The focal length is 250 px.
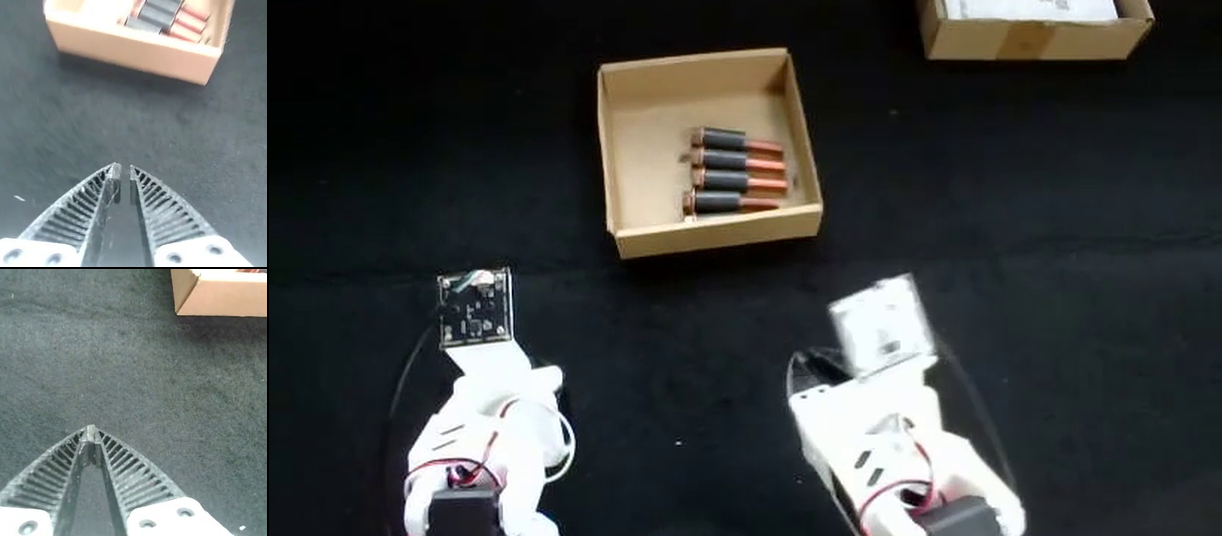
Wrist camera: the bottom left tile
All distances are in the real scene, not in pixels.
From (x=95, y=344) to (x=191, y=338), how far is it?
0.068 metres

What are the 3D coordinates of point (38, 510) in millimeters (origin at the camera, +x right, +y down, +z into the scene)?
(-29, 33, 76)

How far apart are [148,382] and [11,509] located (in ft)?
0.372

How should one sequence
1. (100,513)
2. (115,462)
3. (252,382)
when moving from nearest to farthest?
(115,462) → (100,513) → (252,382)

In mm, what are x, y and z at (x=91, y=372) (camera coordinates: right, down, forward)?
(-27, -20, 161)

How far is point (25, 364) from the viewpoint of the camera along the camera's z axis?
15.4 centimetres

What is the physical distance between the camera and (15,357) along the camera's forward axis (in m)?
0.154

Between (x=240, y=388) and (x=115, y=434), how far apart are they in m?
0.091

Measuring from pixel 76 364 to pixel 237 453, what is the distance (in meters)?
0.117

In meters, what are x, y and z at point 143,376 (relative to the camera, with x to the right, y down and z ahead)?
(0.007, -0.017, 0.168)

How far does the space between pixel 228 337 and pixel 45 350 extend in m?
0.128

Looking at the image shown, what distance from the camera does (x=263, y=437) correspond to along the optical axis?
0.173m

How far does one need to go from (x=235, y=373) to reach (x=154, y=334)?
0.062 m

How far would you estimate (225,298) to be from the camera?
0.159 m

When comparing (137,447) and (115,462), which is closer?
(115,462)

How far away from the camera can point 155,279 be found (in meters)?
0.187

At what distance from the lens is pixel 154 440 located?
159mm

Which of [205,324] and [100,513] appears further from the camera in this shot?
[205,324]

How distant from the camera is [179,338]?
0.179 meters

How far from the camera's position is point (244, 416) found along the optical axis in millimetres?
174

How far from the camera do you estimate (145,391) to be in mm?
165

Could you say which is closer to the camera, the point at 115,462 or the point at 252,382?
the point at 115,462

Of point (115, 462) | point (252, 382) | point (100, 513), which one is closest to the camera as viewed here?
point (115, 462)
